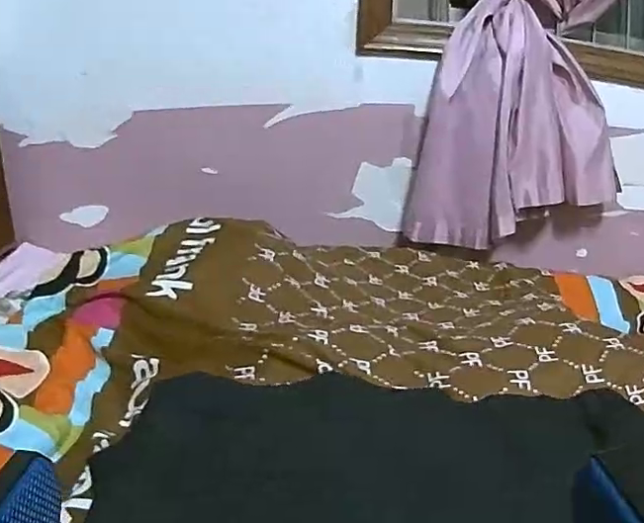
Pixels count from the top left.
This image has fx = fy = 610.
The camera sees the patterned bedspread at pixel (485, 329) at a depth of 884 millimeters.
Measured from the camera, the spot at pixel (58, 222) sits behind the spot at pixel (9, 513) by 1320 millimeters.
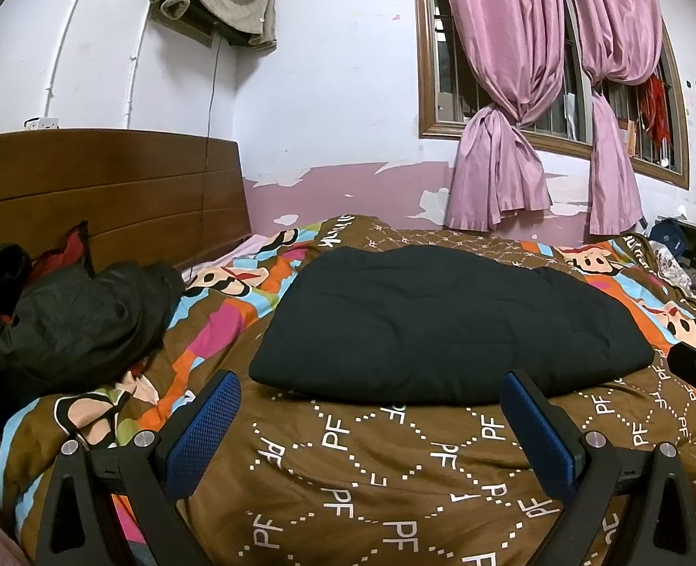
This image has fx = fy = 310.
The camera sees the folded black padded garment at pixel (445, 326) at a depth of 303 millimeters.
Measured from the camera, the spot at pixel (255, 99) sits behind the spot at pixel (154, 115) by 477 millimeters.
